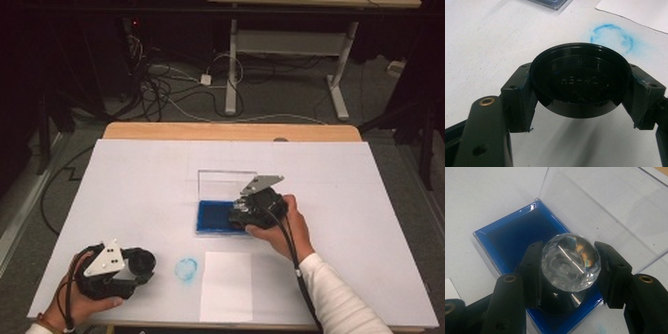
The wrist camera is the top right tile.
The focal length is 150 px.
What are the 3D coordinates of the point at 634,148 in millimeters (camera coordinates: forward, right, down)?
(111, 60, 50)

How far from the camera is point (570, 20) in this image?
0.187m

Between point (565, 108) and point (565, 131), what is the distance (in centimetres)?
5.6

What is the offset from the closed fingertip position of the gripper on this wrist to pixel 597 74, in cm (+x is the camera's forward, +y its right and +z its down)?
(-0.3, 1.5, -0.2)

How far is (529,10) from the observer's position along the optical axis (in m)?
0.209

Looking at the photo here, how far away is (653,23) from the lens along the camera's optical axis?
0.535ft

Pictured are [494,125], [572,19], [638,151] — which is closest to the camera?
[494,125]

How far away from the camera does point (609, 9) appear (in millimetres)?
186

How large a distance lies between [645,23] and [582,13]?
77 mm

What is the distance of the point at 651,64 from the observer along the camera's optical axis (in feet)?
0.461

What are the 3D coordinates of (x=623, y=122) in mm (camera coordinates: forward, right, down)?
(121, 55, 33)

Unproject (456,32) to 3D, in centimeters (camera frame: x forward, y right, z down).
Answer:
(21.0, -13.1, -6.8)

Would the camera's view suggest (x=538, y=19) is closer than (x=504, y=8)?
Yes

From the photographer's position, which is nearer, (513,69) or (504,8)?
(513,69)

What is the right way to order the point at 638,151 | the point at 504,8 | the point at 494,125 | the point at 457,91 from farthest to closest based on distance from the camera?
the point at 504,8, the point at 457,91, the point at 638,151, the point at 494,125

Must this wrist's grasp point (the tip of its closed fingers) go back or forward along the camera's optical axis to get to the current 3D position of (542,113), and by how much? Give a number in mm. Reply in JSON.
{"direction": "forward", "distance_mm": 30}

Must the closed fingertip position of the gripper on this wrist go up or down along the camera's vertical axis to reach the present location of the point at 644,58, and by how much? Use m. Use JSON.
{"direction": "up", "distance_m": 0.021}

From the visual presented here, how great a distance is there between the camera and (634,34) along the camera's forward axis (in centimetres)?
16.1

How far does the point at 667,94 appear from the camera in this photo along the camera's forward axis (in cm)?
12.4

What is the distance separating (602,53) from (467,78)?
0.473 feet

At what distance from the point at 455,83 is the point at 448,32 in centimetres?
8.6

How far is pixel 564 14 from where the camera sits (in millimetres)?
195

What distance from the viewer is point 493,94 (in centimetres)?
15.5

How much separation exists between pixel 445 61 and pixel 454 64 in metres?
0.015

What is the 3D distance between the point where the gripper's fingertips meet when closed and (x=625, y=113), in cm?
5.7

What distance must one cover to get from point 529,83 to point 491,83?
88 millimetres

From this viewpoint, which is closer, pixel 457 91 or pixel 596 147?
pixel 596 147
